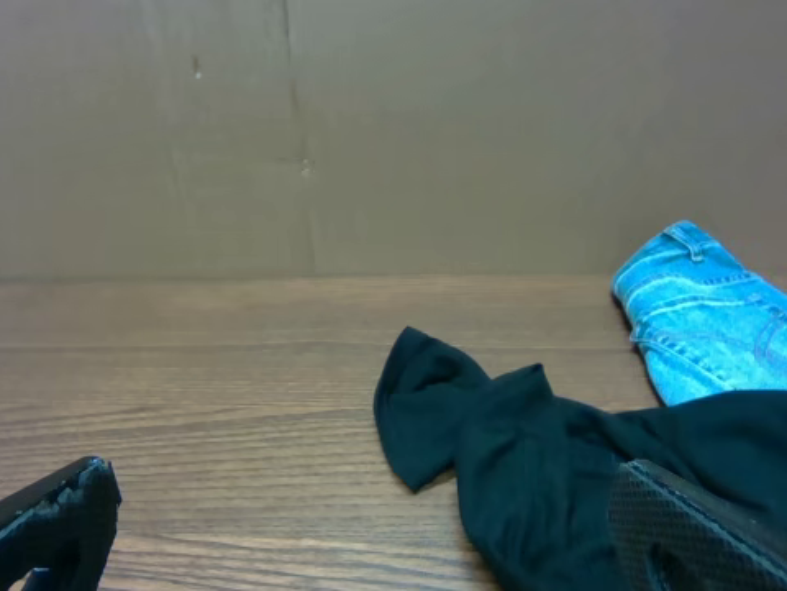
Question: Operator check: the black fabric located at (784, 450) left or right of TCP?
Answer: Right.

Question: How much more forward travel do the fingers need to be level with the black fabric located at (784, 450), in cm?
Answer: Roughly 16.1 centimeters.

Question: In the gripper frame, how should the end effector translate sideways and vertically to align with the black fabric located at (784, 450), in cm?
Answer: 23.4 centimeters right, then 13.1 centimeters down.

